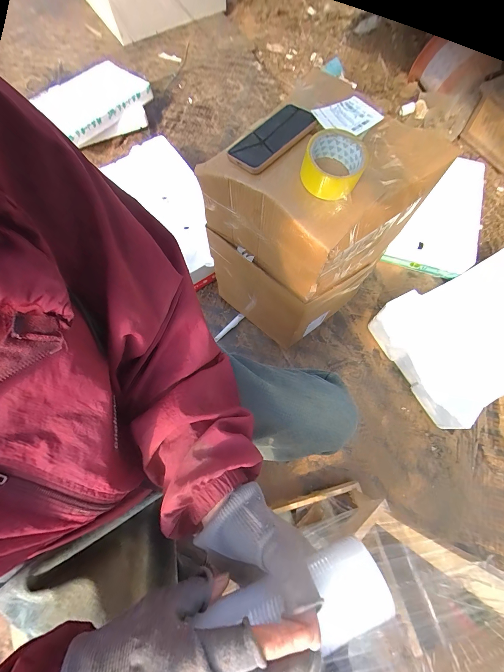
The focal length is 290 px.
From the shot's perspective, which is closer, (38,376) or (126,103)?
(38,376)

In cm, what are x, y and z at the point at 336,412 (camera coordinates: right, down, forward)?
(11.1, 10.2, 37.7)

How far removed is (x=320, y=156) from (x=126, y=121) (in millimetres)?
1190

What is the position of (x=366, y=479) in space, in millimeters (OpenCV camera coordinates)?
(324, 404, 806)

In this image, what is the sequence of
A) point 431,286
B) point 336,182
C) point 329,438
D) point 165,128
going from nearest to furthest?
point 329,438, point 336,182, point 431,286, point 165,128

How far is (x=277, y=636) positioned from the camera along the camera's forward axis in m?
0.179

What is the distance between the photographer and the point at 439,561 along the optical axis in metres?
0.351

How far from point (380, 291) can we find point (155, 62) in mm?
1703

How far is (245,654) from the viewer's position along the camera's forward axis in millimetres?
172

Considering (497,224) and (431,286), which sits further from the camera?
(497,224)

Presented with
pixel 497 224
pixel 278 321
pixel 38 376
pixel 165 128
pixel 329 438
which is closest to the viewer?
pixel 38 376

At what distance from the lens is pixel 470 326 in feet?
3.325

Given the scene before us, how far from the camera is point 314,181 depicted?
17.25 inches

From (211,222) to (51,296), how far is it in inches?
20.51

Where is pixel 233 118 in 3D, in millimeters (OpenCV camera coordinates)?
(-87, -1004, 1317)

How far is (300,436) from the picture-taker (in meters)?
0.386

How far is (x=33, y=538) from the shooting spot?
0.199 meters

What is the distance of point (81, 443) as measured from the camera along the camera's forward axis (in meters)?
0.210

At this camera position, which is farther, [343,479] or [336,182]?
[343,479]

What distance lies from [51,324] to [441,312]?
1170 mm

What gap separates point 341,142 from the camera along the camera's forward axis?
18.00 inches

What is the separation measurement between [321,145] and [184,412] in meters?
0.451

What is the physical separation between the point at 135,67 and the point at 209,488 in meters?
2.065
